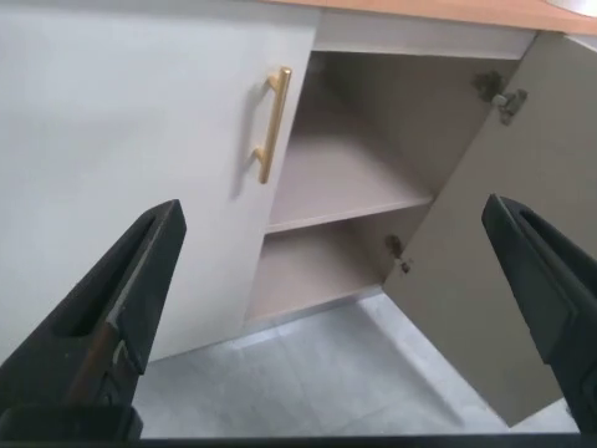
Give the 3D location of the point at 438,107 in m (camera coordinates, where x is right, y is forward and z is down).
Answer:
(0.255, 0.736, -0.213)

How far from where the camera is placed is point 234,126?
1.398ft

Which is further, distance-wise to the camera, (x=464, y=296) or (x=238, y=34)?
(x=464, y=296)

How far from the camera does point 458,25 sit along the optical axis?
1.558 feet

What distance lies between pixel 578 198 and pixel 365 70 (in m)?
0.520

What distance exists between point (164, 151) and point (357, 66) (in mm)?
650

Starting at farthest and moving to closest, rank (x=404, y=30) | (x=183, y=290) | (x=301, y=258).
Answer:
(x=301, y=258) → (x=183, y=290) → (x=404, y=30)

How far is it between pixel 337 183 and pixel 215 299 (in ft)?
0.972

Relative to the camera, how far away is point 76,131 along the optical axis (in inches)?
13.90

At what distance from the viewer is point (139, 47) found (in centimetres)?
32.6

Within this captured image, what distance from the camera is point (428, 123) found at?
2.515 feet

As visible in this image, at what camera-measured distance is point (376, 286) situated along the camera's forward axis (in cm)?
97.2

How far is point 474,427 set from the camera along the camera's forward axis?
2.843 ft

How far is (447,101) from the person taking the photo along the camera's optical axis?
0.717 m

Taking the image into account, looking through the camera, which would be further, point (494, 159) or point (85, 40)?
point (494, 159)

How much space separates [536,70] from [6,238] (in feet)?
2.266

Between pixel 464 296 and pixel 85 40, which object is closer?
pixel 85 40

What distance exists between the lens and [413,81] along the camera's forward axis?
781 millimetres

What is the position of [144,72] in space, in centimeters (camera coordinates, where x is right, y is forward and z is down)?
(-13.0, 34.3, -12.7)

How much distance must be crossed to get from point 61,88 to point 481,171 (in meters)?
0.623

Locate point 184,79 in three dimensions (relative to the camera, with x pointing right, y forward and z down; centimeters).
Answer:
(-10.2, 36.4, -12.9)

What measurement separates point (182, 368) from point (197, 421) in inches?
4.11

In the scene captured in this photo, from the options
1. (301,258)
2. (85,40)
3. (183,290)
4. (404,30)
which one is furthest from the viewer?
(301,258)
